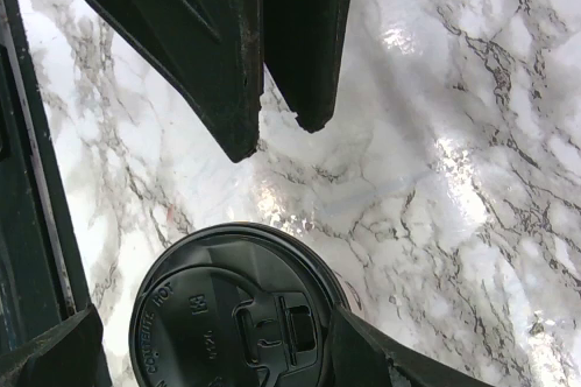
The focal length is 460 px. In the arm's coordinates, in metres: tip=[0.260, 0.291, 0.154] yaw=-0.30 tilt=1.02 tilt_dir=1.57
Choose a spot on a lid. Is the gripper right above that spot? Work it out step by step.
Lid: pixel (235, 336)
Where the gripper would land: (236, 320)
Offset right in the picture ≈ -0.001 m
Offset up in the picture ≈ -0.006 m
Picture right, in the arm's axes = (cos(yaw), sin(yaw)) = (cos(-0.30), sin(-0.30)) = (0.955, -0.296)
Picture up, in the arm's axes = (-sin(yaw), cos(yaw)) = (0.296, 0.955)
Move = offset right · picture right + offset up · picture up = -0.001 · (0.955, -0.296) + (-0.006) · (0.296, 0.955) = (-0.003, -0.005) m
New position = tip + move = (0.260, 0.291) + (-0.003, -0.005) = (0.257, 0.286) m
Distance to move = √((-0.003)² + (-0.005)²) = 0.006 m
Lined up (within 0.02 m)? 0.006 < 0.02, so yes
